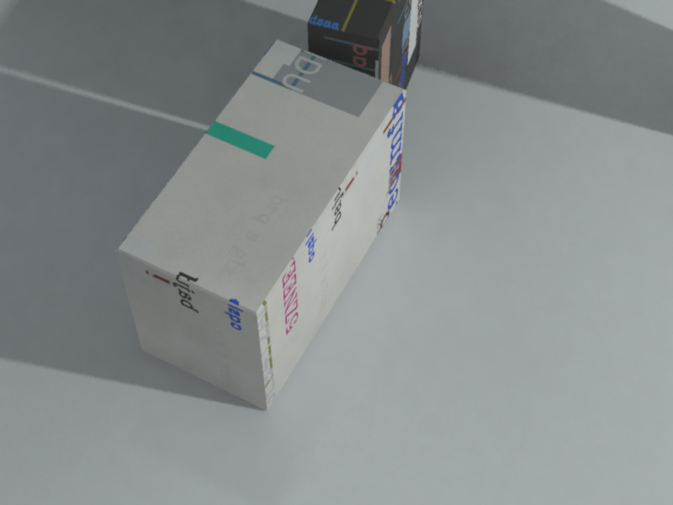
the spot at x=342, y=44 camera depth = 51.3 centimetres
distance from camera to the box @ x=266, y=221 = 46.7 centimetres
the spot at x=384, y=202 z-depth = 54.4 centimetres
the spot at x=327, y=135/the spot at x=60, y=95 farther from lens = the spot at x=60, y=95
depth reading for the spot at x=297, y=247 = 46.0 centimetres
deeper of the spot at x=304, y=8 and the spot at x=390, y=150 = the spot at x=304, y=8
